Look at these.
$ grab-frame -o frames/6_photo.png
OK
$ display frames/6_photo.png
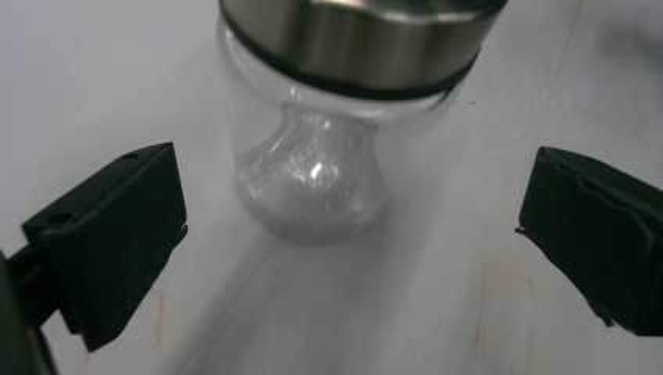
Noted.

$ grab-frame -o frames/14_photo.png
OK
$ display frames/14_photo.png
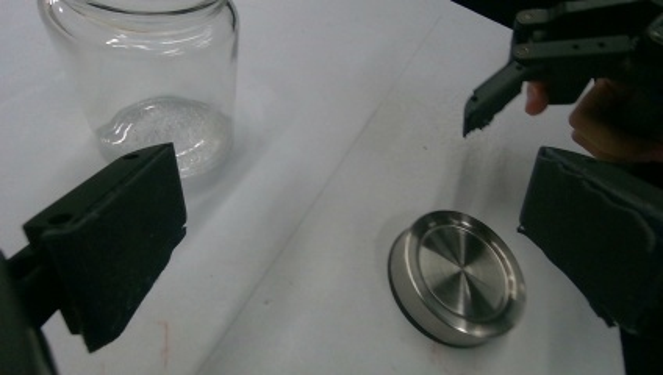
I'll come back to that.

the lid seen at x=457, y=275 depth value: 7 in
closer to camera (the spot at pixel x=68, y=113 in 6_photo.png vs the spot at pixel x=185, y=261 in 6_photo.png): the spot at pixel x=185, y=261 in 6_photo.png
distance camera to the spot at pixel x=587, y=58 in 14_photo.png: 6 in
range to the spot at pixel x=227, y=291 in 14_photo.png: 6 in
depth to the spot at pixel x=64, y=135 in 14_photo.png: 7 in
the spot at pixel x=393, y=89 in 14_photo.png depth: 12 in
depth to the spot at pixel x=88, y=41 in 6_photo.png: 7 in
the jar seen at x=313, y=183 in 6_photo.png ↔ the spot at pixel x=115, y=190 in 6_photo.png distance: 4 in
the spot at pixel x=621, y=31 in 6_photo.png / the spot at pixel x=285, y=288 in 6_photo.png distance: 15 in
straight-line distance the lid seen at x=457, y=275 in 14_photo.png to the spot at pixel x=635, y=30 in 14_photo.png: 6 in
